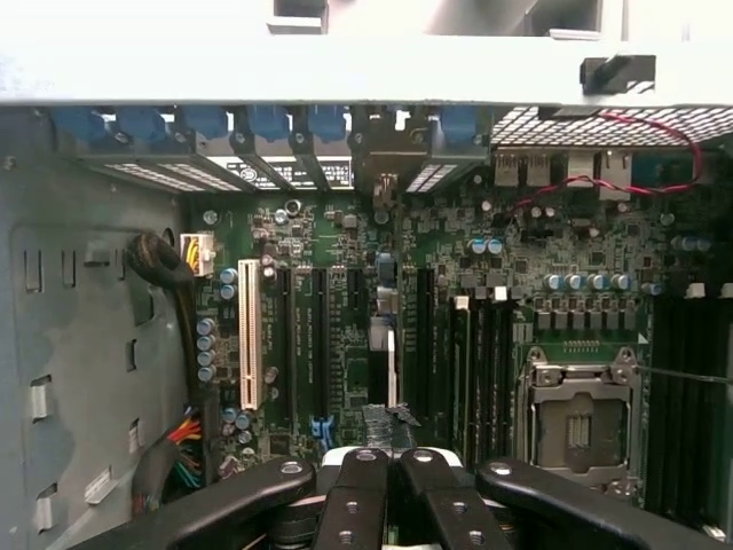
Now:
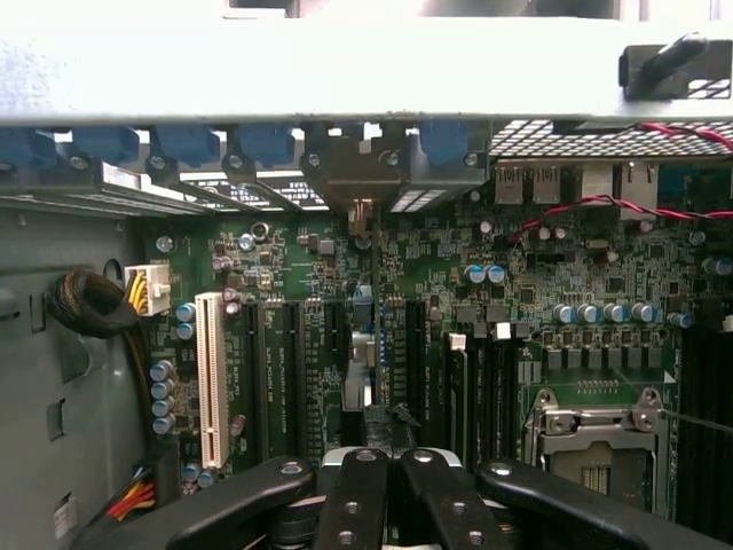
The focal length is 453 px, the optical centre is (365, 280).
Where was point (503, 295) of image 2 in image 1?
[500, 265]
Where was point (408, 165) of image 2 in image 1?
[430, 143]
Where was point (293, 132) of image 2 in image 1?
[344, 115]
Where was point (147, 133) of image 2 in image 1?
[231, 115]
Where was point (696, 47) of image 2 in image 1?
[626, 59]
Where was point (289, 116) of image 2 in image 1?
[358, 100]
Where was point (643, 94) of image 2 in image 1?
[596, 89]
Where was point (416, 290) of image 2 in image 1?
[426, 260]
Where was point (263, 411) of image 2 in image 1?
[293, 363]
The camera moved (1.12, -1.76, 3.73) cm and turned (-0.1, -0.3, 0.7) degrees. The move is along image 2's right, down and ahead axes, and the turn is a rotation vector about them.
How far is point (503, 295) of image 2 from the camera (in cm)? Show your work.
Same point in image 1: (500, 265)
Lens distortion: small
Corrected for the turn = (500, 265) rotated by (0.1, 0.3, -0.7) degrees = (502, 263)
Shift in y = 263 - 295 = -32 px
Pixels from centre = 263 - 280 = -17 px
Depth = (focal length * move down - pixels from centre * move ahead) / shift = (453 * (-1.76) - (-17) * 3.73) / (-32) = (-797.28 - (-63.41)) / (-32) = -733.87 / (-32) = 22.9 cm
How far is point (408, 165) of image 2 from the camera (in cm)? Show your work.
Same point in image 1: (430, 143)
Lens distortion: small
Corrected for the turn = (430, 143) rotated by (0.1, 0.3, -0.7) degrees = (431, 141)
Shift in y = 141 - 165 = -24 px
Pixels from centre = 141 - 280 = -139 px
Depth = (focal length * move down - pixels from centre * move ahead) / shift = (453 * (-1.76) - (-139) * 3.73) / (-24) = (-797.28 - (-518.47)) / (-24) = -278.81 / (-24) = 11.6 cm
